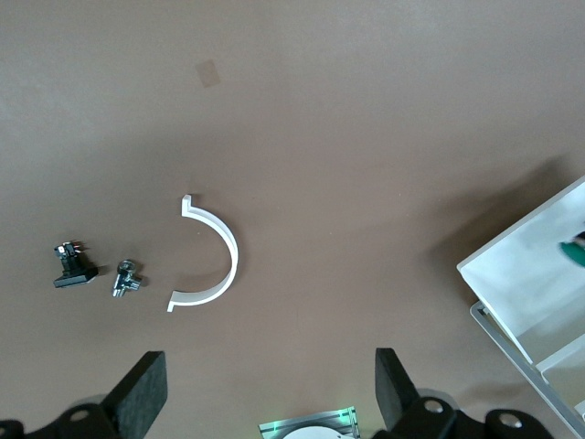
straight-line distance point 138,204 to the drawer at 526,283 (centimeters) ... 60.0
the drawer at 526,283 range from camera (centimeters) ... 55.1
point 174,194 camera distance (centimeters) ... 50.0
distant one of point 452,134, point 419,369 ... point 419,369
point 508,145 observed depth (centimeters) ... 50.5
